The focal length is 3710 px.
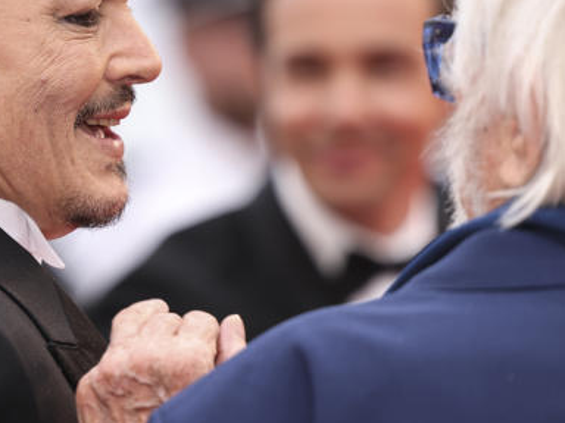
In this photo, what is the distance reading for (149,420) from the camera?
4007 mm

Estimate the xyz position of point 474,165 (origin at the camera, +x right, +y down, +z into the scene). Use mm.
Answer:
(219, -53, 4240)

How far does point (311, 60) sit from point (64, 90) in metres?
4.60

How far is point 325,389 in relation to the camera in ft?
12.6

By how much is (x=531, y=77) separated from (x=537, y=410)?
376 mm

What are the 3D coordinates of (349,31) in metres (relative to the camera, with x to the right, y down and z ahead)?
(0.17, -0.45, 9.31)

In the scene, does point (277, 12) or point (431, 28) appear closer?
point (431, 28)

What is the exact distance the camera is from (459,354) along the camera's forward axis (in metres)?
3.87

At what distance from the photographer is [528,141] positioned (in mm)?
4041

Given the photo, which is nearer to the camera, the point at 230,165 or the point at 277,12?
the point at 277,12

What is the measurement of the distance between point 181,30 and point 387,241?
4.59m

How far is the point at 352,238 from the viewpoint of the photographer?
30.8 feet

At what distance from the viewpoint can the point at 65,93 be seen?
15.9 ft

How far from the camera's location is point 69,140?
4.92 meters

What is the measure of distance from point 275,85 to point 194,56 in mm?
4348

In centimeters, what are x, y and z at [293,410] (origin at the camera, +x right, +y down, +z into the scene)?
(1, 21, 388)

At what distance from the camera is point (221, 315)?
9056mm

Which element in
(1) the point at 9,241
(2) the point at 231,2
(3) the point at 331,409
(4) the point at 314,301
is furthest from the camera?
(2) the point at 231,2

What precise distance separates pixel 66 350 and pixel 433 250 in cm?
61

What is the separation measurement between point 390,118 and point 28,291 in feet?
15.5

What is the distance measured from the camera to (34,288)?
465cm

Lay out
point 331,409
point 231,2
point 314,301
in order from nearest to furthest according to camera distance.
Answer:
point 331,409 < point 314,301 < point 231,2

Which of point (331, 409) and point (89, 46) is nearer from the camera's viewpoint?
point (331, 409)
